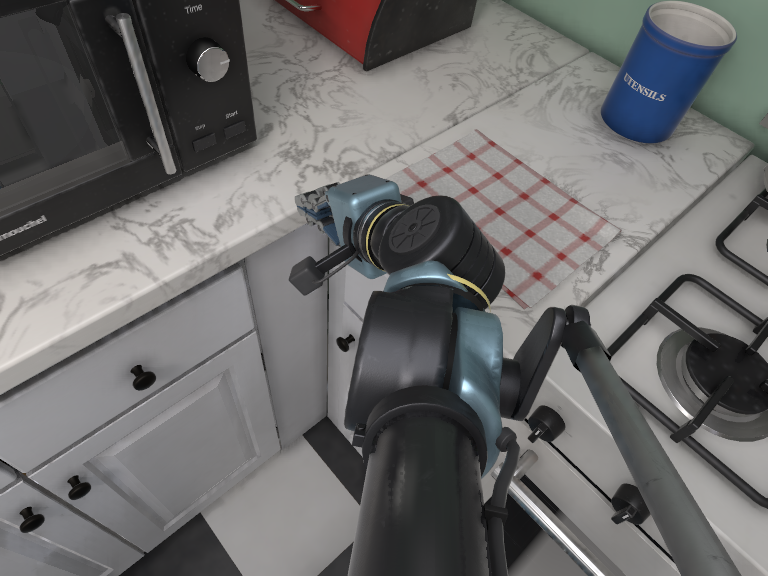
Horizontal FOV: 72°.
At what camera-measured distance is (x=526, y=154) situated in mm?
779

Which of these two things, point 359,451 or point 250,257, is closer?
point 250,257

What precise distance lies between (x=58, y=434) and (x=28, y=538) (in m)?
0.26

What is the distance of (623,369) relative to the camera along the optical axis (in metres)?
0.59

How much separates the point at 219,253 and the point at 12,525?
1.694 ft

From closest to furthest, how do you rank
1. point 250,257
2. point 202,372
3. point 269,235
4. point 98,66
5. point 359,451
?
point 98,66
point 269,235
point 250,257
point 202,372
point 359,451

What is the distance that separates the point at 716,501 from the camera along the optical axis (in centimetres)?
51.4

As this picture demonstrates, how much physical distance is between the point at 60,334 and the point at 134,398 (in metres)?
0.22

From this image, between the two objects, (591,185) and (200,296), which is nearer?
(200,296)

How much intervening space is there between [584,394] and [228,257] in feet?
1.45

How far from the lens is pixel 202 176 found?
692mm

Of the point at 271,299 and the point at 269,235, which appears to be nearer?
the point at 269,235

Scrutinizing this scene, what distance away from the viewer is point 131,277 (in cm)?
58.9

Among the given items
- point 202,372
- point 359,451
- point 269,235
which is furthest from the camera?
point 359,451

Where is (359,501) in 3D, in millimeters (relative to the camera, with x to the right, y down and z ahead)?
(-62, 541, 1330)

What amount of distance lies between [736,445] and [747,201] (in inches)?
16.19

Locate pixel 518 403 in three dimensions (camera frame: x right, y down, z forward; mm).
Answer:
(85, 73, 330)

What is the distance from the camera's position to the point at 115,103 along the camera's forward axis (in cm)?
54.9

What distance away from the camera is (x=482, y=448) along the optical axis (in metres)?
0.27

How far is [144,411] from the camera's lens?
776 mm

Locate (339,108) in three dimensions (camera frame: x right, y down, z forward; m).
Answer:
(-0.068, -0.275, 0.803)

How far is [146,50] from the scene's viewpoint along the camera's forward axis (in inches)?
21.49

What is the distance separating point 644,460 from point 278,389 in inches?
38.78
